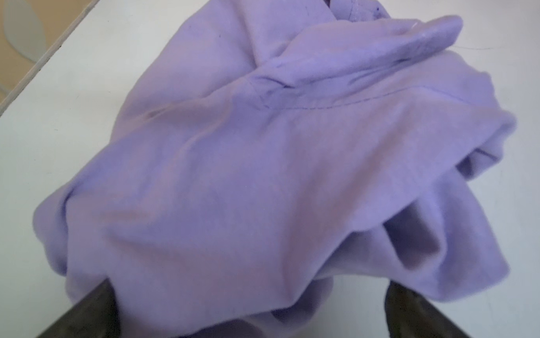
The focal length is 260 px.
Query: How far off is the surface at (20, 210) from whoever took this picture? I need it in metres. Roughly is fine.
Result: 0.17 m
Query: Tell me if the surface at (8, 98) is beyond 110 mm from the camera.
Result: Yes
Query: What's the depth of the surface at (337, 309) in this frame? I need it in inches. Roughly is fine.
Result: 6 in
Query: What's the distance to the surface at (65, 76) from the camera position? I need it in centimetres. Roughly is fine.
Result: 22 cm
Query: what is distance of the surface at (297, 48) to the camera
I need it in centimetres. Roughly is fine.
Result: 13 cm
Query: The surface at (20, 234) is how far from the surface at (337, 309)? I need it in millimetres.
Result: 192 mm
